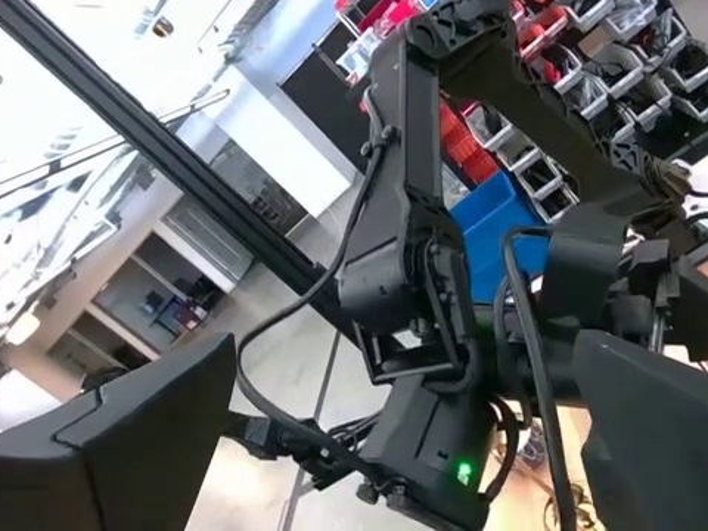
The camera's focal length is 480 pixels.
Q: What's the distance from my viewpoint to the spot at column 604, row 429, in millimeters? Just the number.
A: 95
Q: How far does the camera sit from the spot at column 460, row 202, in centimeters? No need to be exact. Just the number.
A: 254
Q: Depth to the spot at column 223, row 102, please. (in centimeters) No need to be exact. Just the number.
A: 505
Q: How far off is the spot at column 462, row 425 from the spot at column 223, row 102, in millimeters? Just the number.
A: 5322
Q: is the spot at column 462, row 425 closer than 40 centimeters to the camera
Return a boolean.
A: true
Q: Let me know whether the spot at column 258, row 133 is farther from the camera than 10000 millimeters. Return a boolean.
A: false
